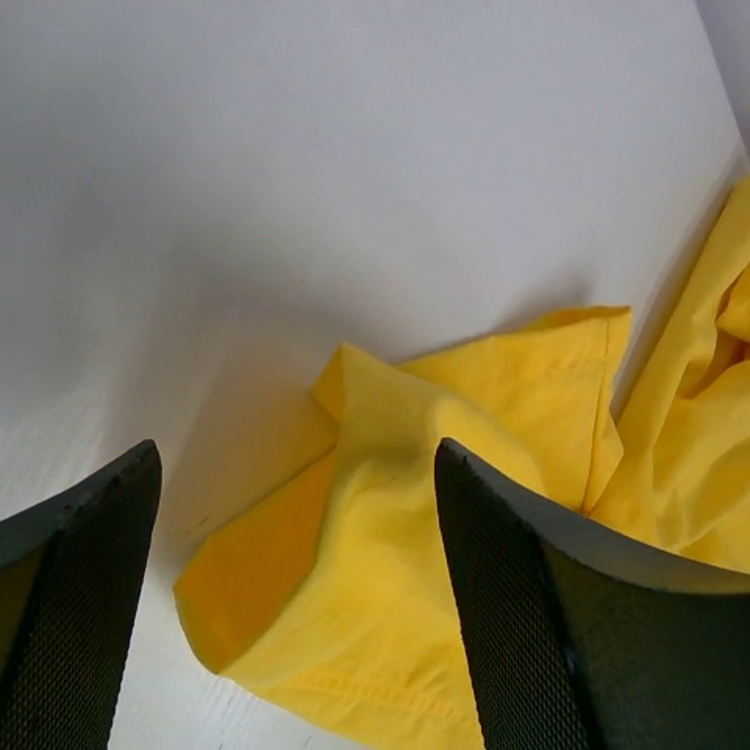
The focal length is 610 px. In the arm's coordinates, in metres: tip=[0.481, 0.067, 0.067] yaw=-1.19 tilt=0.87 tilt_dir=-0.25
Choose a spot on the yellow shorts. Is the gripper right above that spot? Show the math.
Yellow shorts: at (422, 578)
Where the gripper would land: (198, 406)
Gap right in the image ≈ 0.066 m
Gap up in the image ≈ -0.065 m
Image right, in the arm's axes = (cos(yaw), sin(yaw)) = (cos(-1.19), sin(-1.19)) = (0.372, -0.928)
Image up, in the arm's axes = (-sin(yaw), cos(yaw)) = (0.928, 0.372)
Move = gap right × image right + gap up × image up = 0.066 × (0.372, -0.928) + (-0.065) × (0.928, 0.372) = (-0.036, -0.085) m
Target = tip + move = (0.481, 0.067) + (-0.036, -0.085) = (0.445, -0.018) m
Distance to move = √((-0.036)² + (-0.085)²) = 0.092 m
Lined up (within 0.02 m)? 0.092 ≥ 0.02, so no
